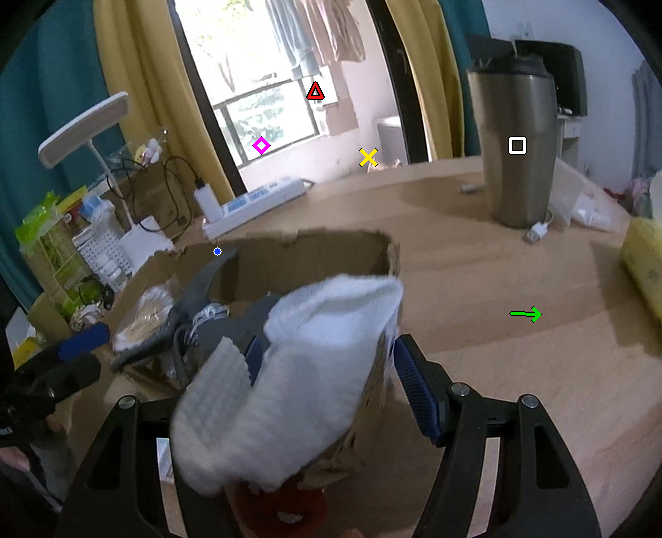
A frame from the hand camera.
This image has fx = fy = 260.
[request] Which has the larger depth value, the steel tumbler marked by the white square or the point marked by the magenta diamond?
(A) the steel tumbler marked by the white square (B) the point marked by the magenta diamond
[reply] (B) the point marked by the magenta diamond
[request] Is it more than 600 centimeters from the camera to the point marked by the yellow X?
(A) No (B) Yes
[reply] (A) No
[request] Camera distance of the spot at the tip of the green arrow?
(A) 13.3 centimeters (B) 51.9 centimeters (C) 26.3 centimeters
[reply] (A) 13.3 centimeters
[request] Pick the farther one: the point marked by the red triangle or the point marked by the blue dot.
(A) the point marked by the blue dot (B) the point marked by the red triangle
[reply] (B) the point marked by the red triangle
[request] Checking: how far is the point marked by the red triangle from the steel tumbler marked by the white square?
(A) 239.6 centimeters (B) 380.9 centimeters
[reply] (A) 239.6 centimeters
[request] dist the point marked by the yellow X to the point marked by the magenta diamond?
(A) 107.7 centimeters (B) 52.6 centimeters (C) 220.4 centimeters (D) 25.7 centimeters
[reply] (A) 107.7 centimeters
